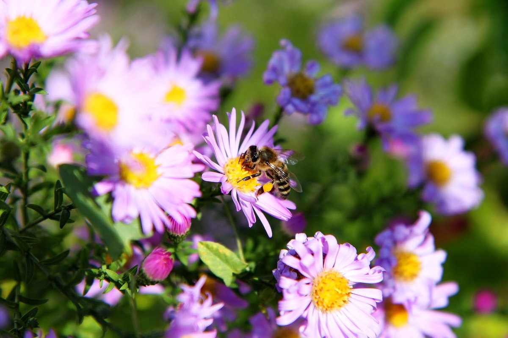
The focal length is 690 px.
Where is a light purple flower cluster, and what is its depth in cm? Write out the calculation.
Location: (300, 84)
Endpoints: (273, 53), (326, 112)
Size in pixels = sqrt((326 - 273)^2 + (112 - 53)^2) = 79 px
Physical size ≈ 1.8 cm
Distance from the camera = focal length * physical size / size in pixels = 690 * 1.8 / 79 = 15.7 cm
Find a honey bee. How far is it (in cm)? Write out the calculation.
Location: (272, 167)
Endpoints: (244, 152), (301, 187)
Size in pixels = sqrt((301 - 244)^2 + (187 - 152)^2) = 67 px
Physical size ≈ 1.5 cm
Distance from the camera = focal length * physical size / size in pixels = 690 * 1.5 / 67 = 15.4 cm
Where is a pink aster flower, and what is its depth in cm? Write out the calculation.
Location: (238, 173)
Endpoints: (214, 115), (271, 235)
Size in pixels = sqrt((271 - 214)^2 + (235 - 115)^2) = 133 px
Physical size ≈ 2.7 cm
Distance from the camera = focal length * physical size / size in pixels = 690 * 2.7 / 133 = 14.0 cm
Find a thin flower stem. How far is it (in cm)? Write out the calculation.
Location: (234, 228)
Endpoints: (222, 195), (244, 261)
Size in pixels = sqrt((244 - 222)^2 + (261 - 195)^2) = 70 px
Physical size ≈ 1.4 cm
Distance from the camera = focal length * physical size / size in pixels = 690 * 1.4 / 70 = 13.8 cm
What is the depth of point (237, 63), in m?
0.203
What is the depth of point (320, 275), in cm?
13.3
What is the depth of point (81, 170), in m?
0.131
